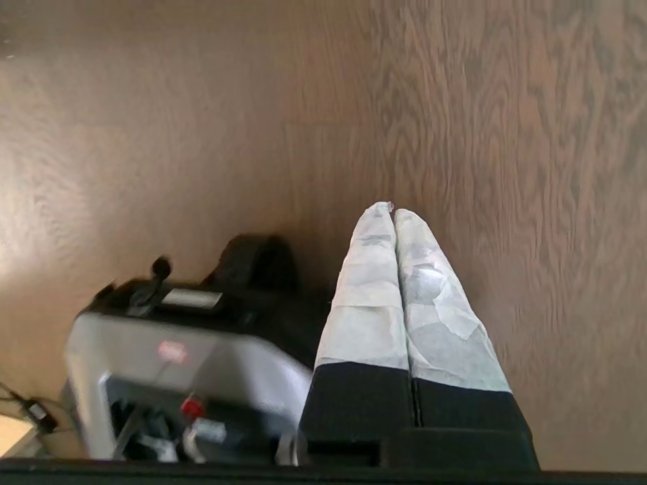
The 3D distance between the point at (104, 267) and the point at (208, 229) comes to 272 mm.
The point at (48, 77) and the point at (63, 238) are 302 mm apart.
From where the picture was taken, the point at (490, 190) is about 524 mm away.
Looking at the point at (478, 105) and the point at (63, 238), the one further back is the point at (63, 238).
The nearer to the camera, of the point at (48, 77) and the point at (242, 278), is the point at (242, 278).
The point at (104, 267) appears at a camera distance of 840 mm.
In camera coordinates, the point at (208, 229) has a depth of 709 mm.
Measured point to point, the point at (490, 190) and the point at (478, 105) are 104 mm apart.
